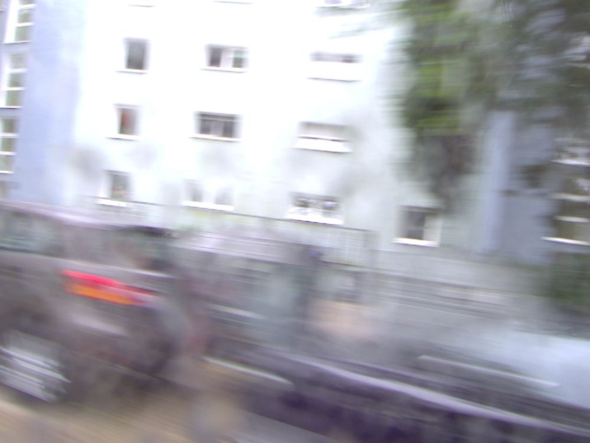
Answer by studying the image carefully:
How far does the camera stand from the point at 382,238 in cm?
2133

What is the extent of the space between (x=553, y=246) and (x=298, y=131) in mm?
10429

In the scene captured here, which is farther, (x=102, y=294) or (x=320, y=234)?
(x=320, y=234)

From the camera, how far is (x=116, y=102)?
23707mm

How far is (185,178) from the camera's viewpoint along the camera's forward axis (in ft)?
75.0

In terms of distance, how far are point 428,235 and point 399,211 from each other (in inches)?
58.3

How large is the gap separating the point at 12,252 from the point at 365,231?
1344cm

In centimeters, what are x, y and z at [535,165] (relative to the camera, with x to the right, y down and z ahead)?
(863, -193, 1992)

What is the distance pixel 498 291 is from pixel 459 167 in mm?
7274

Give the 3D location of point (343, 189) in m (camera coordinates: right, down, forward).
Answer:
(1.89, -1.22, 21.75)

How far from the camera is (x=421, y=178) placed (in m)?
12.4

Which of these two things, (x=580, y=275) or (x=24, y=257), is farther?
(x=580, y=275)

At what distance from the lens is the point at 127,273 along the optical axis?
15.3ft

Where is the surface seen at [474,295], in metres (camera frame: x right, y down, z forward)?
(1.75, 0.69, 5.34)

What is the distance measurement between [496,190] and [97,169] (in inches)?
635

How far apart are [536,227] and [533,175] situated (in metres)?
3.28

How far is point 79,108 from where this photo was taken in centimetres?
2392

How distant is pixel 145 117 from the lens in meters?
23.4

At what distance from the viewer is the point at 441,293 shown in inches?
215

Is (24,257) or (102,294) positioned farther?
(24,257)

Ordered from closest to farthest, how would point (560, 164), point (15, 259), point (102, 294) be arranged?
point (102, 294) → point (15, 259) → point (560, 164)

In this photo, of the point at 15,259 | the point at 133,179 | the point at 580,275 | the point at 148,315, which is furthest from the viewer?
the point at 133,179

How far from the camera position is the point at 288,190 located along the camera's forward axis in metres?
22.1
